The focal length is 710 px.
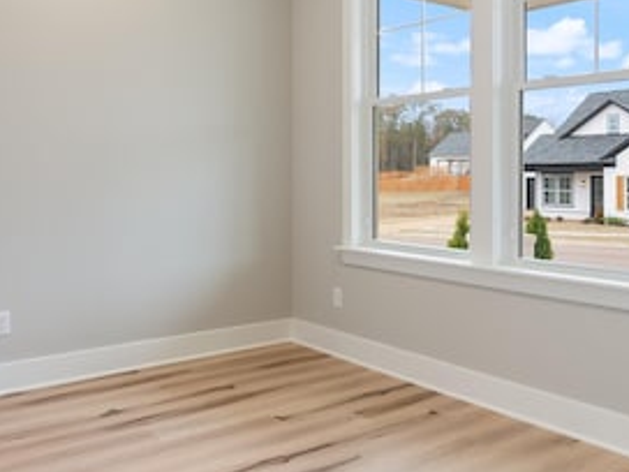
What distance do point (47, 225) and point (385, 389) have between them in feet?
6.48

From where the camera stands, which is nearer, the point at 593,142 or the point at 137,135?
the point at 593,142

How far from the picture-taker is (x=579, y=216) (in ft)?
10.7

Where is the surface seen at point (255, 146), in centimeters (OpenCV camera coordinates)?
(-39, -59, 455)

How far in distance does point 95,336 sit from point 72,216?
0.68 m

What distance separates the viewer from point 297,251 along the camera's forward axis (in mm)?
4779

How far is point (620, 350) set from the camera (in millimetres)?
3006

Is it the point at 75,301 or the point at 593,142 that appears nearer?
the point at 593,142

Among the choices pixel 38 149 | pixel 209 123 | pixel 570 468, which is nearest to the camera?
pixel 570 468

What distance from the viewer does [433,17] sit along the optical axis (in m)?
3.89

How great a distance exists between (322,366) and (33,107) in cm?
216

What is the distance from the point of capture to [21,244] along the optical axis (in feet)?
12.0

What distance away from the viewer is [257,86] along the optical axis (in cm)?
452

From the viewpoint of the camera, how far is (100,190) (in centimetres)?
391

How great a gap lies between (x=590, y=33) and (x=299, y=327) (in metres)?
2.60

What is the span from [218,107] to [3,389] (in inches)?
78.1

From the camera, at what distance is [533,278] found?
3302 mm

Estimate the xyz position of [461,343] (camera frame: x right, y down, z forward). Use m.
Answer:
(0.73, 0.52, 3.68)

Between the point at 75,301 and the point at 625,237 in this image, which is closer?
the point at 625,237

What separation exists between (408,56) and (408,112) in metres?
0.32

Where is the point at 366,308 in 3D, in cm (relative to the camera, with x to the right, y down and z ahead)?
(30, 41, 426)

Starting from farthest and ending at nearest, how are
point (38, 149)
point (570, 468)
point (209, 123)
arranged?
point (209, 123) > point (38, 149) > point (570, 468)

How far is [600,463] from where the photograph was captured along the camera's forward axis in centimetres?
292
